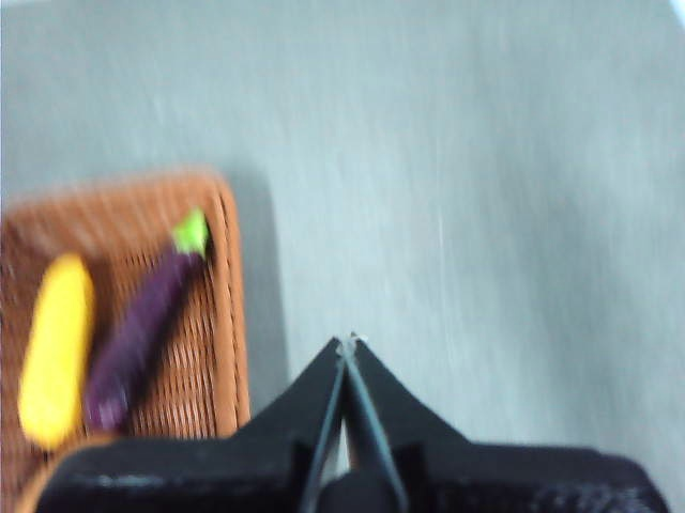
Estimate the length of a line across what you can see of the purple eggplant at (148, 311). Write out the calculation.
Actual span ≈ 17.6 cm
Opposite edges: (93, 428), (198, 209)
Span in the image = √((198 − 93)² + (428 − 209)²) = 243 px
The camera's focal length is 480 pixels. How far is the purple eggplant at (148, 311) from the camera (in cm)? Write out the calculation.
Distance from the camera = focal length × actual span ÷ span in the image = 480 × 17.6 ÷ 243 = 34.8 cm
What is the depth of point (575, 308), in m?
0.395
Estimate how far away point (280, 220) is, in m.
0.433
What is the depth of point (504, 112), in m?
0.466
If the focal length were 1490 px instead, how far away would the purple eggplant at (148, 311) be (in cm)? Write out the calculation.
Distance from the camera = focal length × actual span ÷ span in the image = 1490 × 17.6 ÷ 243 = 107.9 cm
